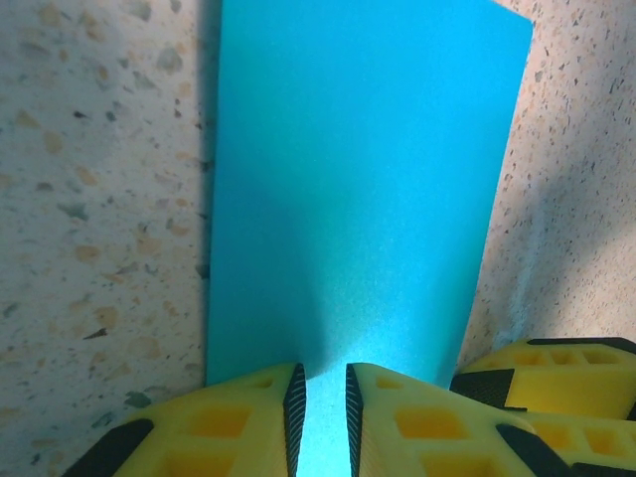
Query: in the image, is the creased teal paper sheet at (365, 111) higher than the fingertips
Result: yes
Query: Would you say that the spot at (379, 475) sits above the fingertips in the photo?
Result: no
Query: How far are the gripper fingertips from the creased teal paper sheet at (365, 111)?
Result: 6.3cm
